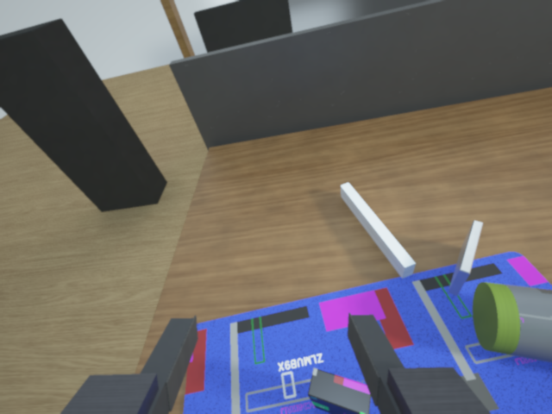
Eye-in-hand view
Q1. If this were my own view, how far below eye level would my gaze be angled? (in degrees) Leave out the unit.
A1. 44

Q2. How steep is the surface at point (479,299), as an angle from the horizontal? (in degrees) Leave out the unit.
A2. 90

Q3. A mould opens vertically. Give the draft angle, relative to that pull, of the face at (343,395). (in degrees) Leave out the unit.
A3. 90

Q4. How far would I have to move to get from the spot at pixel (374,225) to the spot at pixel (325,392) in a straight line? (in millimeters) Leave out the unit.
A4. 208

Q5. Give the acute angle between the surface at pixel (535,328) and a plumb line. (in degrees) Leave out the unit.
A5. 56

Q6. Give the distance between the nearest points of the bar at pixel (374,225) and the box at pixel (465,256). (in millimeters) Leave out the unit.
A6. 39

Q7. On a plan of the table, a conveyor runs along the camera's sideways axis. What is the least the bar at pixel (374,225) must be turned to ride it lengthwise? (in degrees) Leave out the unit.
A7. 73

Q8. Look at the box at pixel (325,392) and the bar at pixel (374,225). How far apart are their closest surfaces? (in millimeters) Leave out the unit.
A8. 136

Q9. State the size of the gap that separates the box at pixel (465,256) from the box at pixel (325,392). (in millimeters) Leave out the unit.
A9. 144

